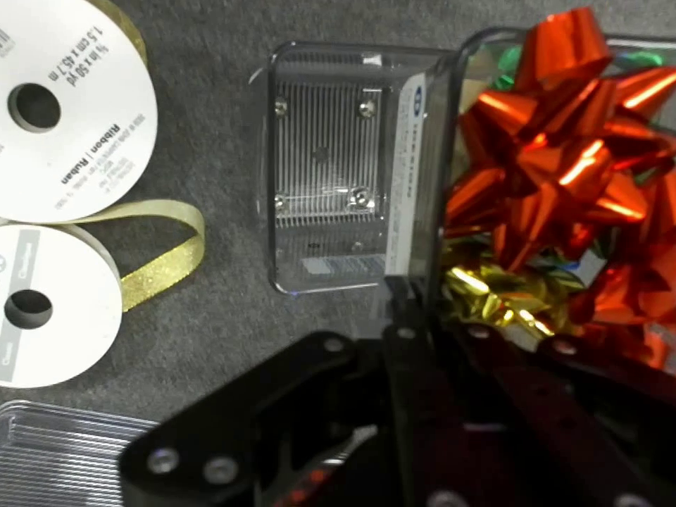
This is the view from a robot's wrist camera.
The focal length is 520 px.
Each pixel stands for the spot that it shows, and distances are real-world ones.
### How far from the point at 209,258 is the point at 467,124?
approx. 17.7 cm

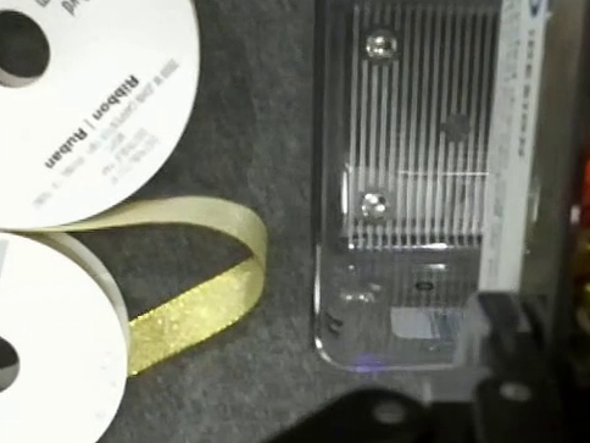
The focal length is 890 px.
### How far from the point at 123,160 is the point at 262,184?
approx. 4.7 cm

